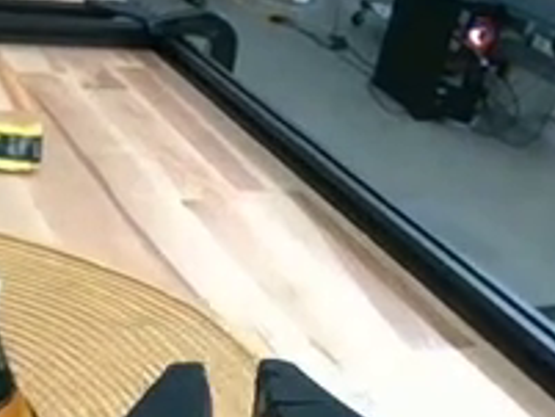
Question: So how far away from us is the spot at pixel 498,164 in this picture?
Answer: 328.3 centimeters

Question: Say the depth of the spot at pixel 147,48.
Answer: 78.3 centimeters

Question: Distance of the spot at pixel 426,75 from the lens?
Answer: 355.6 centimeters

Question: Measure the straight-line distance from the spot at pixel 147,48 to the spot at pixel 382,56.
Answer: 303.2 centimeters

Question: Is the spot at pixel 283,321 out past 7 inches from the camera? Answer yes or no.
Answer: Yes

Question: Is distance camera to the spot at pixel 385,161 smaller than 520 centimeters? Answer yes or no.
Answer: Yes

